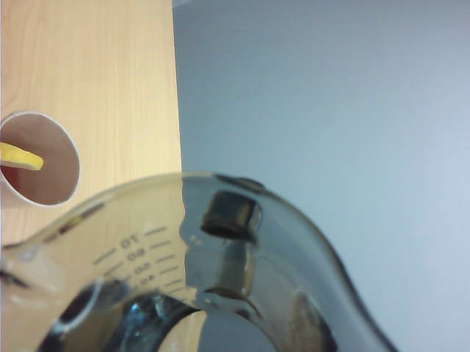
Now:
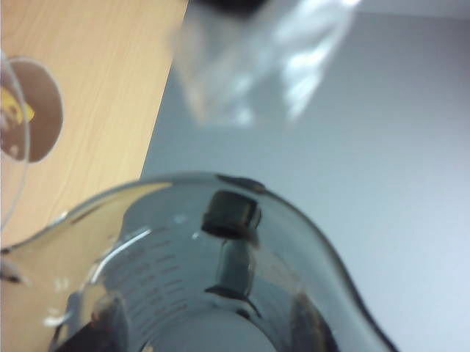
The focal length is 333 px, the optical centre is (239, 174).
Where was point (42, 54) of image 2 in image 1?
[49, 103]
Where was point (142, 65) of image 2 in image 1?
[147, 81]
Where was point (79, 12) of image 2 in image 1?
[70, 53]
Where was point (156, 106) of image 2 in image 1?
[175, 114]
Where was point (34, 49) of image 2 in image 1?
[40, 101]
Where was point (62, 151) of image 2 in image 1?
[99, 184]
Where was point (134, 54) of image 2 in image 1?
[136, 73]
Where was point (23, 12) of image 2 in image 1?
[18, 72]
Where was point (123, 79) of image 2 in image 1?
[134, 100]
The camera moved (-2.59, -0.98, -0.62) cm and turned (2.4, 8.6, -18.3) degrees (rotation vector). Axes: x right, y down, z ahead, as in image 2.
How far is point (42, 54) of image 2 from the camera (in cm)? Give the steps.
Match in image 1: (49, 103)
Lens distortion: small
With the camera's turn undone = (49, 103) rotated by (-2.4, -8.6, 18.3) degrees = (14, 42)
Disparity in x = 14 − 42 = -28 px
Pixels from centre = 14 − 239 = -225 px
Depth = (focal length × move right − pixels from centre × move ahead) / disparity = (333 × (-2.59) − (-225) × (-0.62)) / (-28) = (-862.47 − 139.5) / (-28) = -1001.97 / (-28) = 35.8 cm
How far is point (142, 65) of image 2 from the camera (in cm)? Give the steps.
Match in image 1: (147, 81)
Lens distortion: small
With the camera's turn undone = (147, 81) rotated by (-2.4, -8.6, 18.3) degrees = (127, 59)
Disparity in x = 127 − 142 = -15 px
Pixels from centre = 127 − 239 = -112 px
Depth = (focal length × move right − pixels from centre × move ahead) / disparity = (333 × (-2.59) − (-112) × (-0.62)) / (-15) = (-862.47 − 69.44) / (-15) = -931.91 / (-15) = 62.1 cm
